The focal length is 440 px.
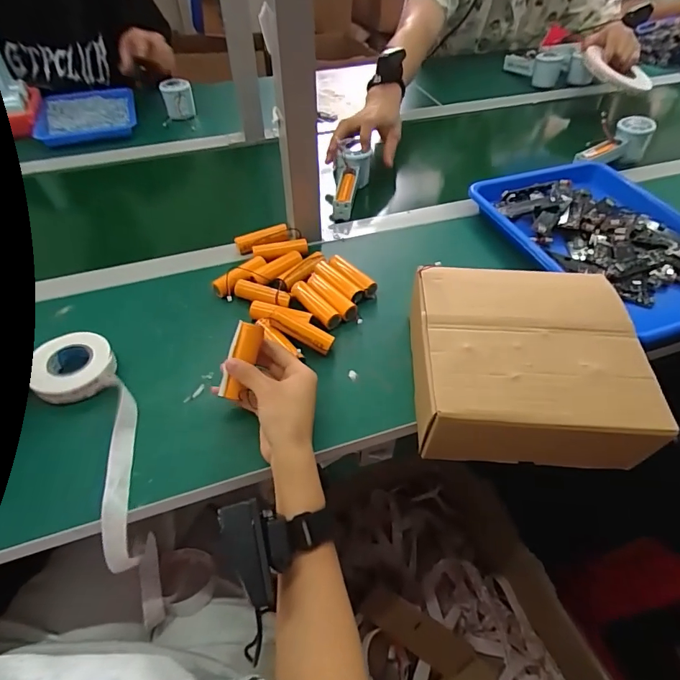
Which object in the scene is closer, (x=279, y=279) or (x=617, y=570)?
(x=279, y=279)

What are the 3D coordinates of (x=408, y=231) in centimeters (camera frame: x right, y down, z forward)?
(9.8, -15.5, 62.5)

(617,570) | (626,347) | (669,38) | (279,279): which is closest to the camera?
(626,347)

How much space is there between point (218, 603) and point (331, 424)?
10.25 inches

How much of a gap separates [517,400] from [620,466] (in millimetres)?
130

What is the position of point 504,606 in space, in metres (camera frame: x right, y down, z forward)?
(0.290, 0.469, 0.769)

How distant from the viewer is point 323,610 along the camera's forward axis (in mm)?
311

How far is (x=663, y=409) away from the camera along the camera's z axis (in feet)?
1.146

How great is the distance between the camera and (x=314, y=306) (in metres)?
0.499

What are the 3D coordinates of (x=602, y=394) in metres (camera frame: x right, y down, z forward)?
(0.215, 0.044, 0.357)

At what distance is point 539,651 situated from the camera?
71.1 cm

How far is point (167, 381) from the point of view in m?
0.461

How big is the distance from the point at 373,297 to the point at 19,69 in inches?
39.84

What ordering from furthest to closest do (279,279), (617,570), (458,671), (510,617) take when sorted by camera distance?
1. (510,617)
2. (458,671)
3. (617,570)
4. (279,279)

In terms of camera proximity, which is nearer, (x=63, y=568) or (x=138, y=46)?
(x=63, y=568)

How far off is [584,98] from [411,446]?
88.0 cm

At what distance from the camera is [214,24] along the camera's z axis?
89.81 inches

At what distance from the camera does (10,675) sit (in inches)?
9.54

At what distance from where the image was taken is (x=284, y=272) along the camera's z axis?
0.528m

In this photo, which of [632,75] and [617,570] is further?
[632,75]

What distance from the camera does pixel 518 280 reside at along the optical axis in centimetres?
44.2

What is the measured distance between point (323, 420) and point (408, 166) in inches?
40.71

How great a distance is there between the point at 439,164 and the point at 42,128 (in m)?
0.975
